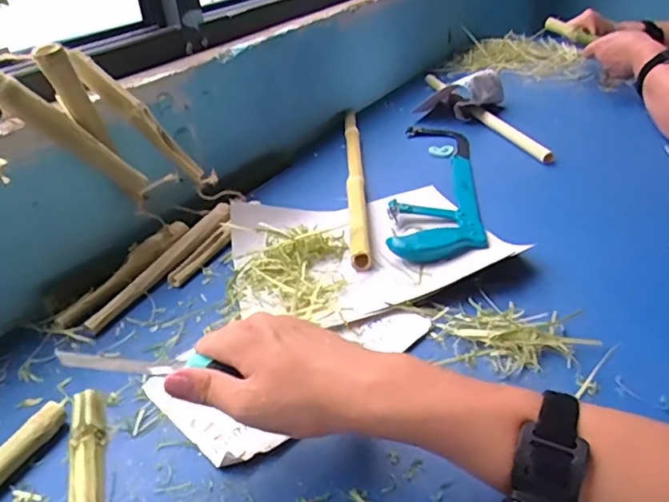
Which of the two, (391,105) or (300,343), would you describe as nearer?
(300,343)

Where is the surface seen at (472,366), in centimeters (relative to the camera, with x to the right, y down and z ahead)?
(11.7, 9.8, 47.0)

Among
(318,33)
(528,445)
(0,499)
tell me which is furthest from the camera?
(318,33)

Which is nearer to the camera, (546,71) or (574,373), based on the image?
(574,373)

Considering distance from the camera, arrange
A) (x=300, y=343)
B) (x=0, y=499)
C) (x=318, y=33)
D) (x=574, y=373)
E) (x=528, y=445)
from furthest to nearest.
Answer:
1. (x=318, y=33)
2. (x=574, y=373)
3. (x=0, y=499)
4. (x=300, y=343)
5. (x=528, y=445)

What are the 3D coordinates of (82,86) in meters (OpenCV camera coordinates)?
(-0.262, -0.171, 0.578)

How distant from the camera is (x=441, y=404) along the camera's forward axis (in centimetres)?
32.2

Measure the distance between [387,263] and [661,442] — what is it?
1.087ft

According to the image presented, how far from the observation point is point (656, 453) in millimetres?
312

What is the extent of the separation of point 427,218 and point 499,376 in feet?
0.833

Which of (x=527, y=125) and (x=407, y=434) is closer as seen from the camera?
(x=407, y=434)

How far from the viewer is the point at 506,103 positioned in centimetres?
100.8

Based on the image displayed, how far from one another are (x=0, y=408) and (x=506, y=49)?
1.203m

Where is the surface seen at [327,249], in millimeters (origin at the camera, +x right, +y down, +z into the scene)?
(-8, -1, 629)

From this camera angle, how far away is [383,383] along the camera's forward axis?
334 mm

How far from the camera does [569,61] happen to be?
1180 mm

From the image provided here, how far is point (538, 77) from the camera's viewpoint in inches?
44.12

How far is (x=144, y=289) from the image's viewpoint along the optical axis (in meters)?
0.583

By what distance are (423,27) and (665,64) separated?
1.621ft

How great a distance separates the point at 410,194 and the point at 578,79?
1.897 ft

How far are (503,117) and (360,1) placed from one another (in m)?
0.326

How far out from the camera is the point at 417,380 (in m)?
0.338

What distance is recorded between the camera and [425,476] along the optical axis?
1.268 feet
